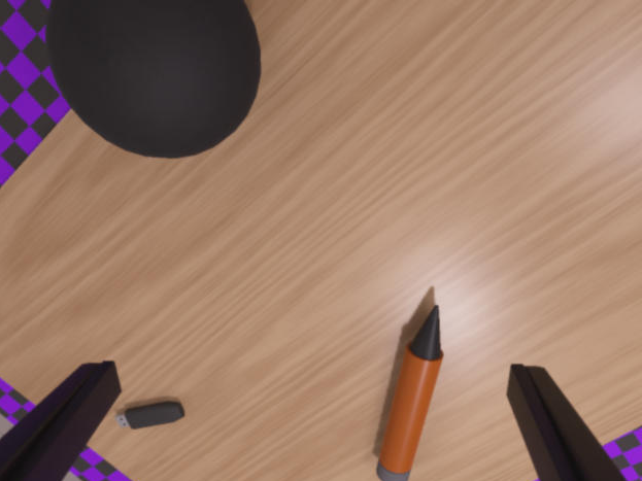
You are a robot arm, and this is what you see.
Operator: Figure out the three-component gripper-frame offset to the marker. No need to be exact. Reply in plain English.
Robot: The move is 34 mm right, 100 mm down and 118 mm forward.
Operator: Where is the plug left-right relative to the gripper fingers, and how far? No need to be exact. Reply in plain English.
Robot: From here, 100 mm left.
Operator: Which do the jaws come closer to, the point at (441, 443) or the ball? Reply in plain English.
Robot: Nearer: the ball
